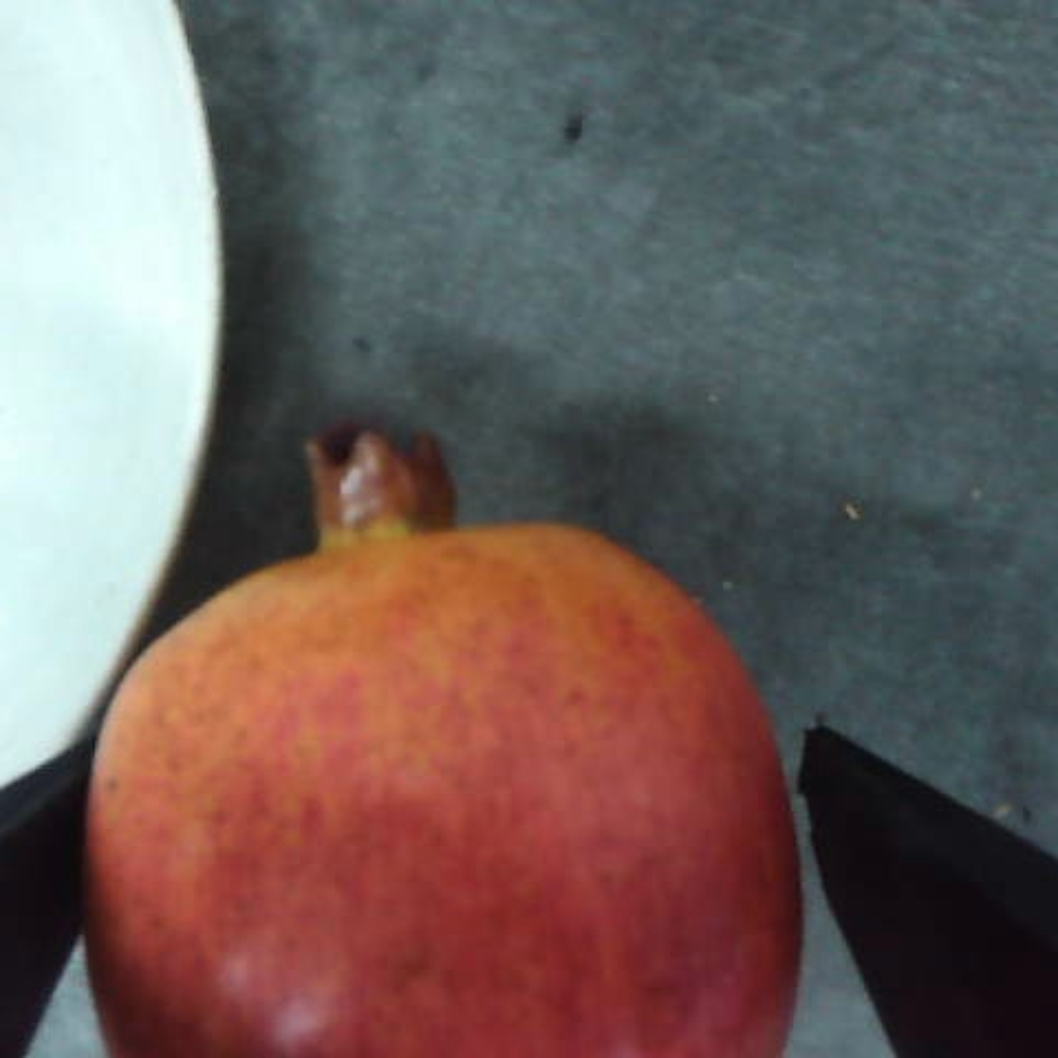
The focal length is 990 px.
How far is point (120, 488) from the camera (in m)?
0.144
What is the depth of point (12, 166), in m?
0.155
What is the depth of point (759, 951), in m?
0.086
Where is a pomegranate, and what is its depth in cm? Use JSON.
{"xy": [437, 792], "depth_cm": 8.0}
